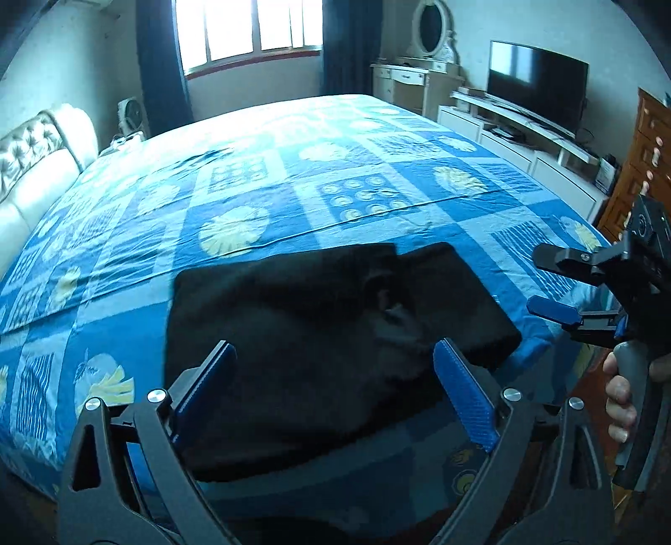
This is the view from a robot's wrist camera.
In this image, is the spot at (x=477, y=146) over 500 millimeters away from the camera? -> yes
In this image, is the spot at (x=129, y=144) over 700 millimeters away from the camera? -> yes
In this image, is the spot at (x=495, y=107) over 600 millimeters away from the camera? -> yes
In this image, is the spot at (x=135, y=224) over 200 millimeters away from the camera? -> yes
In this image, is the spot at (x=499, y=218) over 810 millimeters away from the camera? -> no
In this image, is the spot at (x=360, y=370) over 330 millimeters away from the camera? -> no
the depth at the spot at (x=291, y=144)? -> Around 677 millimeters.
